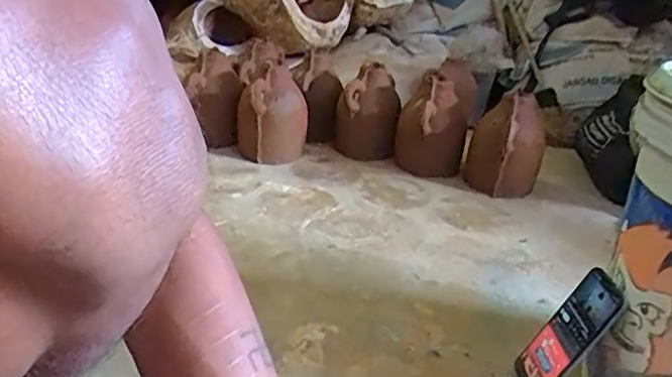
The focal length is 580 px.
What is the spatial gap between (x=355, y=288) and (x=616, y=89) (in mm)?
947

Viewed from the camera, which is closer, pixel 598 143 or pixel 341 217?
pixel 341 217

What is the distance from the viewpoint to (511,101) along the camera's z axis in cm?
113.5

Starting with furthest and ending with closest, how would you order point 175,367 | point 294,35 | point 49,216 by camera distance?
1. point 294,35
2. point 175,367
3. point 49,216

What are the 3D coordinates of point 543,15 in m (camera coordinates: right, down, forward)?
(0.635, -0.530, 1.769)

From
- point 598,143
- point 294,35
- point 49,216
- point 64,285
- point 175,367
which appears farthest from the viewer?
point 294,35

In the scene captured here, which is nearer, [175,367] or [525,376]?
[175,367]

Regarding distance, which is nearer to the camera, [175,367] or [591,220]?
[175,367]

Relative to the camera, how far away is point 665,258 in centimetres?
54.0

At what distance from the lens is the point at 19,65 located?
0.146 meters

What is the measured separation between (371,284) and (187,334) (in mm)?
511

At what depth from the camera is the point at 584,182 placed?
3.907 feet

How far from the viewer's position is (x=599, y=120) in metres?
1.178

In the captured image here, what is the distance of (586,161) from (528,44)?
511 mm

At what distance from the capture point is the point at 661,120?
0.553m

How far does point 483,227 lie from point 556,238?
0.122 metres

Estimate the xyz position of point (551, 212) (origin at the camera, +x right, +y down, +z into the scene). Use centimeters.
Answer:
(40.0, 4.4, 107.2)

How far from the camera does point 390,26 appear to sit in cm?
172.1

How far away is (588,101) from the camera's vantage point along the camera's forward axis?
142.9 cm

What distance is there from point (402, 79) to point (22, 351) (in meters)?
1.363

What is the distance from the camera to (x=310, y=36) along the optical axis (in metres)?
1.618

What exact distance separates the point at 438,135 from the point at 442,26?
0.590m

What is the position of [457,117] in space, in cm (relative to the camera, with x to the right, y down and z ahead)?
(26.1, -15.3, 124.3)
